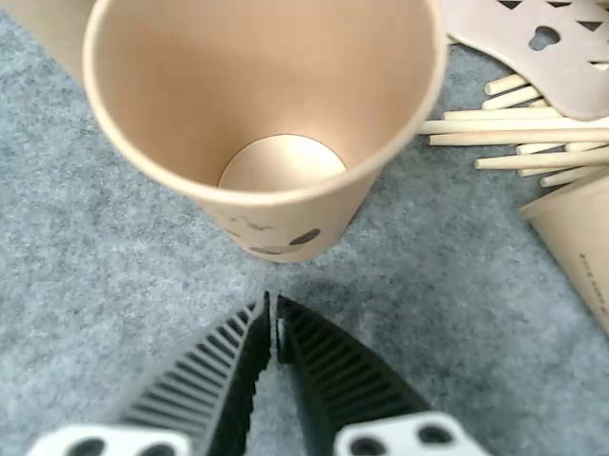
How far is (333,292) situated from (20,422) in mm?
129

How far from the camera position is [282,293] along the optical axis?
0.168 meters

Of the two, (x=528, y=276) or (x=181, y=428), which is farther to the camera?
(x=528, y=276)

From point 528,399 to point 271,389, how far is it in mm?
94

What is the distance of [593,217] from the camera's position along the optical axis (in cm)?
13.5

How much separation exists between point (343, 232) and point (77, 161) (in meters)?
0.117

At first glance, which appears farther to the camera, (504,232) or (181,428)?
(504,232)

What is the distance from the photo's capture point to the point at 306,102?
0.527 ft

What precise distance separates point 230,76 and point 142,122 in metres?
0.046

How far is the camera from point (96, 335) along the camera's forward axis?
17.1 cm

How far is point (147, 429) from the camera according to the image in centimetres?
7.5

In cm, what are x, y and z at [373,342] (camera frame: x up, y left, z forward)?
(-4.4, -2.9, 16.2)

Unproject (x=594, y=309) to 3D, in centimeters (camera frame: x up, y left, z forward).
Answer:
(-3.0, -10.5, 15.2)

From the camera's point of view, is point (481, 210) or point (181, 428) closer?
point (181, 428)

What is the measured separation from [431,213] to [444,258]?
1.8 cm

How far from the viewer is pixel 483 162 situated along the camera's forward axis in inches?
6.68

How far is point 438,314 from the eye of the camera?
16.3 centimetres

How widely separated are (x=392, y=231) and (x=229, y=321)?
0.269ft

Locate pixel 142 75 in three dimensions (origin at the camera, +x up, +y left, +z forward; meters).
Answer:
(0.038, 0.039, 0.110)

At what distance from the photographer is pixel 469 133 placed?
176 millimetres

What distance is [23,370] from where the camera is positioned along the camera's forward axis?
16.9 cm
